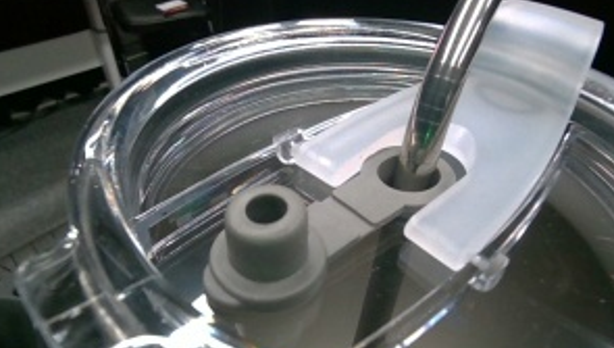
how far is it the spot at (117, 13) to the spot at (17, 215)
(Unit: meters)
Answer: Approx. 1.14 m
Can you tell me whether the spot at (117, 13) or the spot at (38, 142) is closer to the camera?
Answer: The spot at (38, 142)
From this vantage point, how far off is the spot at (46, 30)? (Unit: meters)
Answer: Approx. 1.95 m
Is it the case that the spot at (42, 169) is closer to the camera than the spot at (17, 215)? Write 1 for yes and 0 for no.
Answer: 0
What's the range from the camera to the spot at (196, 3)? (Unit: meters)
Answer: Approx. 2.37 m
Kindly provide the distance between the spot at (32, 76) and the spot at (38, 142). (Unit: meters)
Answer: Approx. 0.27 m
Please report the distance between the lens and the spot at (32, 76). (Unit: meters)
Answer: Approx. 1.91 m
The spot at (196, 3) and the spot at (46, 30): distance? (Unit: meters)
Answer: Approx. 0.72 m
